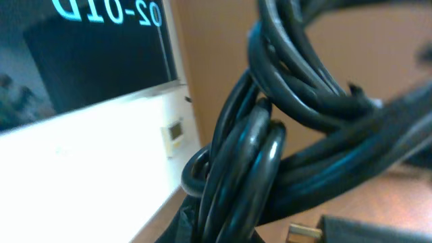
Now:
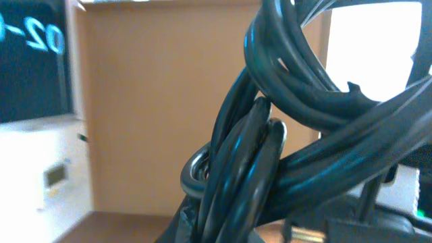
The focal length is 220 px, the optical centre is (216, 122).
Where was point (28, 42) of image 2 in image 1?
[139, 21]
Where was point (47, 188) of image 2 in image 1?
[172, 141]
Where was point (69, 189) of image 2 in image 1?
[186, 142]
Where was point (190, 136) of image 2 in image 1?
hidden
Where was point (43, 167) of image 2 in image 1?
[165, 124]
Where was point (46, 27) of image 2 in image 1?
[149, 4]
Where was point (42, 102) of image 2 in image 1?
[155, 72]
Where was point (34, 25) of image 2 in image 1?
[140, 5]
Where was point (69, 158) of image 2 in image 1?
[182, 117]
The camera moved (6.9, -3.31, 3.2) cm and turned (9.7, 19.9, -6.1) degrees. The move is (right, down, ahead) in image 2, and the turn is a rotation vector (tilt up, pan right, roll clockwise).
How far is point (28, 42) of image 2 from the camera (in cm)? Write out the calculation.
Match in image 1: (139, 21)
Lens distortion: small
Corrected for the turn = (139, 21) rotated by (-9.7, -19.9, 6.1) degrees = (59, 36)
Disparity in x = 59 − 28 = 31 px
Pixels from centre = 59 − 216 = -157 px
Depth = (focal length × move right − pixels from centre × move ahead) ÷ disparity = (220 × 6.9 − (-157) × 3.2) ÷ 31 = (1518 − (-502.4)) ÷ 31 = 2020.4 ÷ 31 = 65.2 cm
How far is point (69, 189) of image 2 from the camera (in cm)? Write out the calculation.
Match in image 1: (186, 142)
Lens distortion: small
Corrected for the turn = (186, 142) rotated by (-9.7, -19.9, 6.1) degrees = (94, 177)
Disparity in x = 94 − 69 = 25 px
Pixels from centre = 94 − 216 = -122 px
Depth = (focal length × move right − pixels from centre × move ahead) ÷ disparity = (220 × 6.9 − (-122) × 3.2) ÷ 25 = (1518 − (-390.4)) ÷ 25 = 1908.4 ÷ 25 = 76.3 cm
